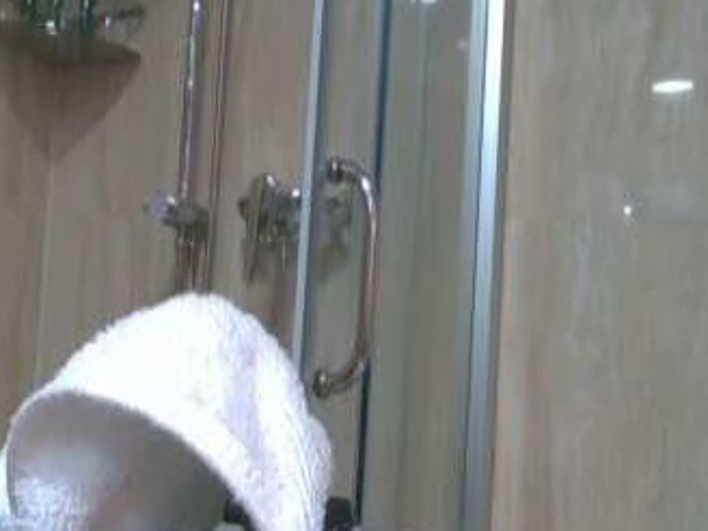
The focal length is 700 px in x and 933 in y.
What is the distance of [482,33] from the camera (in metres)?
0.96

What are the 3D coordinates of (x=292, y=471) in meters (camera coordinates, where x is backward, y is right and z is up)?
(-0.197, -0.018, -0.043)

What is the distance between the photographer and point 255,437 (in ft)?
0.64

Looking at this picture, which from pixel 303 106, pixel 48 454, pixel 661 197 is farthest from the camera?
pixel 303 106

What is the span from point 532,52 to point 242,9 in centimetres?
44.6

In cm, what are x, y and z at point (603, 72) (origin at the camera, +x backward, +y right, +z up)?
(-91.5, 29.8, 17.6)

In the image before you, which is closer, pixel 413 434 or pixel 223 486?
pixel 223 486

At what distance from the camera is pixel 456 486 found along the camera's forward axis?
91.4 centimetres

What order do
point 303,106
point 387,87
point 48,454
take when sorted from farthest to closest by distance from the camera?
1. point 303,106
2. point 387,87
3. point 48,454

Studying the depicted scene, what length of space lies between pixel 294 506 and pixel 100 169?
111.7cm

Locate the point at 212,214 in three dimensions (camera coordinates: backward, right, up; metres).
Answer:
(-1.111, -0.228, 0.061)

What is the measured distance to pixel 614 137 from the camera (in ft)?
2.97

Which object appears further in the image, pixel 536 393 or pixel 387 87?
pixel 536 393

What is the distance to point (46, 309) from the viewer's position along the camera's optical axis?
1223 millimetres

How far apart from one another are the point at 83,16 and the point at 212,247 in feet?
1.21

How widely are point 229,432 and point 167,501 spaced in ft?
0.08

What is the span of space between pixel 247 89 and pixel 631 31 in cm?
53.6

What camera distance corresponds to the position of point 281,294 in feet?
3.42

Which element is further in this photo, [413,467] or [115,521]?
[413,467]

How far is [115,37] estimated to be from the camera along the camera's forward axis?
117.1cm

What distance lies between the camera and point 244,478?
18.4 cm

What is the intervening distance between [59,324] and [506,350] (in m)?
0.77

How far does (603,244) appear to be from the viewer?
2.952ft
